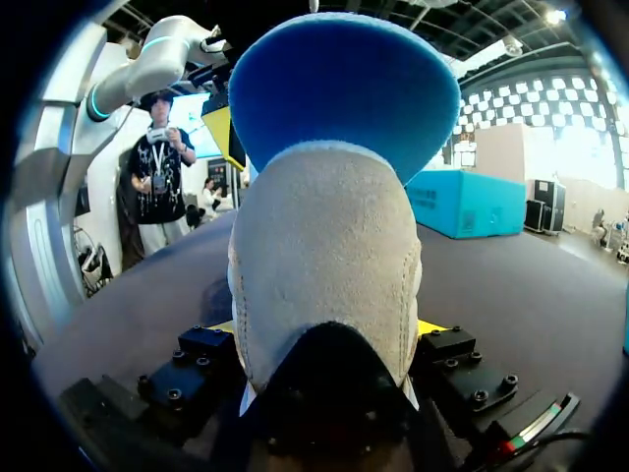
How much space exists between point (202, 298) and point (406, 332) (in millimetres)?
211

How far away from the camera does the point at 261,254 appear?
0.199 ft

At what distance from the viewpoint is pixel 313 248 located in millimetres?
58

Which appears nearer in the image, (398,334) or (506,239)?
(398,334)

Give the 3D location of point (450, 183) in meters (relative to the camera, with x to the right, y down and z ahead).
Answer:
(0.254, -0.121, 0.363)

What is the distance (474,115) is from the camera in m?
4.082

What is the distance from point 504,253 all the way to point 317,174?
399 mm

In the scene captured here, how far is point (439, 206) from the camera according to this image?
41.3 cm

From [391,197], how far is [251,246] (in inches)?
1.86

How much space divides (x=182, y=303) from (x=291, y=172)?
20.9 cm

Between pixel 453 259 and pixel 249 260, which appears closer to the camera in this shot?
pixel 249 260

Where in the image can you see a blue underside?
[344,88]

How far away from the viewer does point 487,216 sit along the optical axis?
0.362 meters

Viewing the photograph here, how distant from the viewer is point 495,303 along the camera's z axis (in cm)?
15.8

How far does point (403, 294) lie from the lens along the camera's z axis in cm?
6.2

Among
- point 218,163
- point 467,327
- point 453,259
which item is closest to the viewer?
point 467,327

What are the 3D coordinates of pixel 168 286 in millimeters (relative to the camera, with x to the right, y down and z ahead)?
(-210, 59, 208)

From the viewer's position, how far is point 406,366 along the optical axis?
0.206 ft
